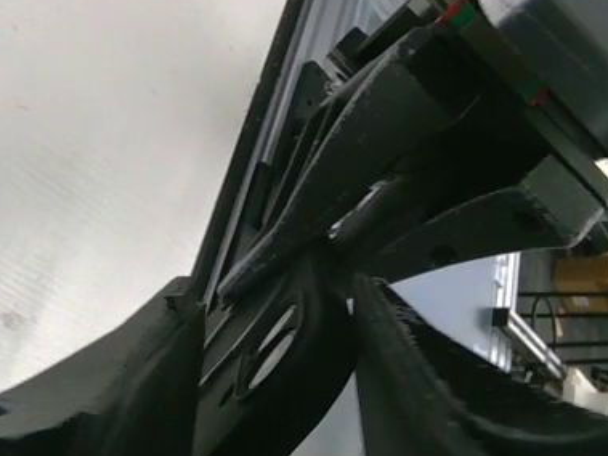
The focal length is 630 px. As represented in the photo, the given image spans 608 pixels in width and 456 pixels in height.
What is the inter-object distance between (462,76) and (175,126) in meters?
0.362

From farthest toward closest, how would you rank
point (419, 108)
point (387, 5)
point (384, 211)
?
point (387, 5), point (384, 211), point (419, 108)

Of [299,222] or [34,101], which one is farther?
[34,101]

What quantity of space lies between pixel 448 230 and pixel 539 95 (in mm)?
48

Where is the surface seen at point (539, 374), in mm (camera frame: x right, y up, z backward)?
(363, -226, -985)

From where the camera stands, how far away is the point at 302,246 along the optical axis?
7.88 inches

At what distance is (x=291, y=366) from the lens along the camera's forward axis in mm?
144

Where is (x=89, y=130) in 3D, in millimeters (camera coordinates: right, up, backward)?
(-147, 66, -424)

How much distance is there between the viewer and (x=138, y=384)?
86 mm

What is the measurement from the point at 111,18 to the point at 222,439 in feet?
1.272

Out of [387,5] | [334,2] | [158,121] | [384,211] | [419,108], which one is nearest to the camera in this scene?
[419,108]

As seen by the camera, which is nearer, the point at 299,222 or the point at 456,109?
the point at 456,109

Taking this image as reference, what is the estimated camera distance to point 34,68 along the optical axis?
0.397m

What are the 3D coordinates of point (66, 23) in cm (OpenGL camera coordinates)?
(-16.3, 14.0, -42.0)

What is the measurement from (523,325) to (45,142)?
740 millimetres

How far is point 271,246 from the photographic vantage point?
0.202 m

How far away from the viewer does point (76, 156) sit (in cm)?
41.4

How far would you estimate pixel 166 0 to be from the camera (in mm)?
496

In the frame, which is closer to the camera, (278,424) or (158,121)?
(278,424)

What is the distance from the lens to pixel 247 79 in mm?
563

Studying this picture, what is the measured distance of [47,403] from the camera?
2.93 inches

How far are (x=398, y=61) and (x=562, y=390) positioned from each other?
0.990 metres

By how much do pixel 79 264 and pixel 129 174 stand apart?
0.254 ft
